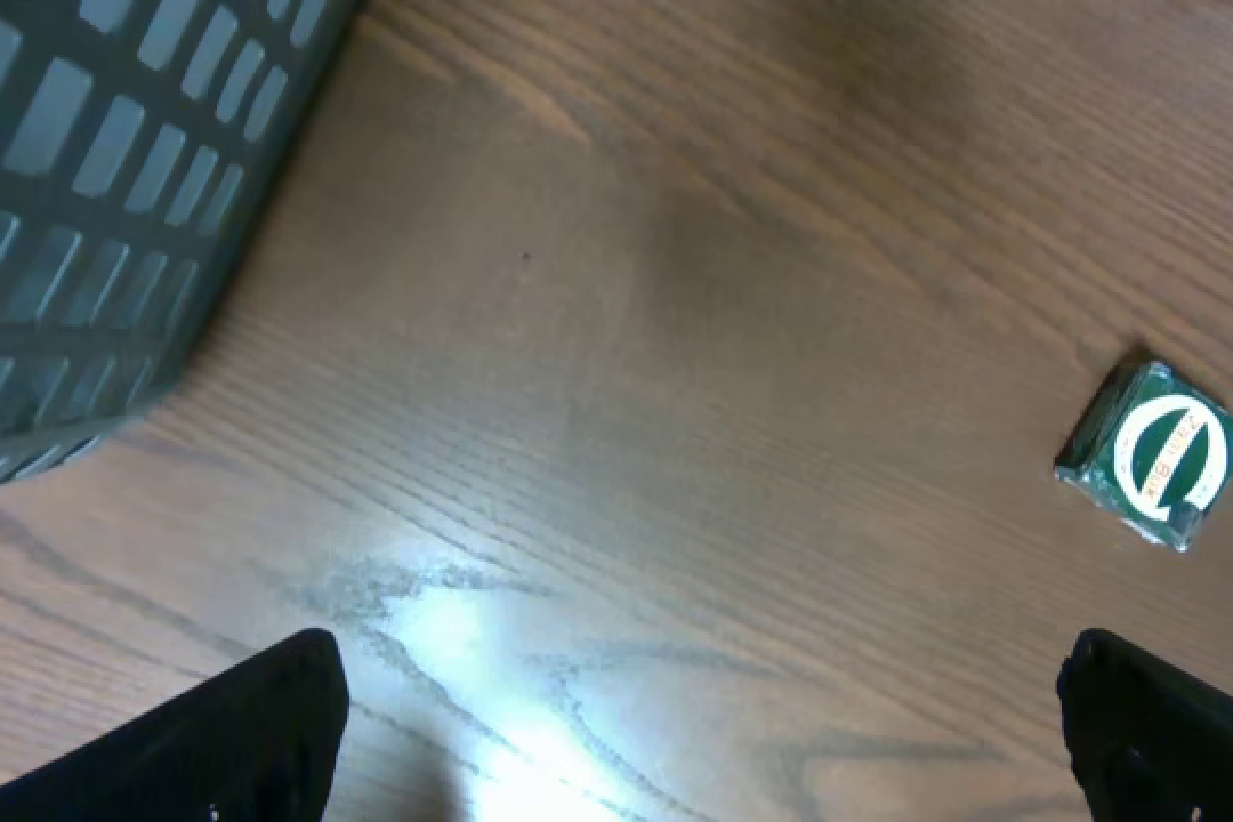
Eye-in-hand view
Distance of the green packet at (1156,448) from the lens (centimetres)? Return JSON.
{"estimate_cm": 32.6}
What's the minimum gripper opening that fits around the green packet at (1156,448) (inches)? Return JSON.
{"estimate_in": 2.6}
